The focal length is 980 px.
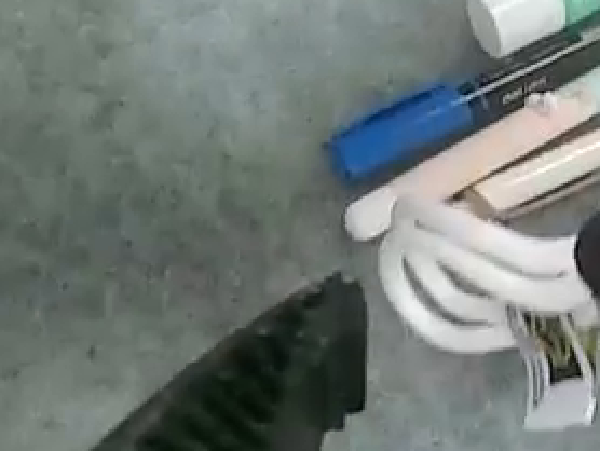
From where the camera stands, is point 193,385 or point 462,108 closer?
point 193,385

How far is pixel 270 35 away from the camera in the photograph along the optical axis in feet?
0.89

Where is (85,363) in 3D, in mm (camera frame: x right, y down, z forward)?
(-55, 35, 267)

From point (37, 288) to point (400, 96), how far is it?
0.11 metres

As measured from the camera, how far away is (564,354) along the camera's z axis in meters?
0.26

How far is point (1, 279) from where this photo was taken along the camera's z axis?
265mm

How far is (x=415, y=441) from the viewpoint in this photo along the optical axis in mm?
276

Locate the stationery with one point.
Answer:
[512, 126]

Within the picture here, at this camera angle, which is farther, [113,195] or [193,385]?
[113,195]

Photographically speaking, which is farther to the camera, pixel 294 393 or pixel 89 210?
pixel 89 210

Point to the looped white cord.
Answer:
(443, 281)

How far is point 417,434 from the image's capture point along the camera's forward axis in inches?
10.86

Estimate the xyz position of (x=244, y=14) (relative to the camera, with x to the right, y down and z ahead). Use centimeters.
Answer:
(-1.5, -5.8, 27.1)

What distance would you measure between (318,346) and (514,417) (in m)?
0.17

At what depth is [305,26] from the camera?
0.27 m

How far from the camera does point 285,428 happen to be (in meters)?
0.11

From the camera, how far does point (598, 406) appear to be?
0.28 meters

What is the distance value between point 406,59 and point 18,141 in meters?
0.10

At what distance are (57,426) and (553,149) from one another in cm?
15.3
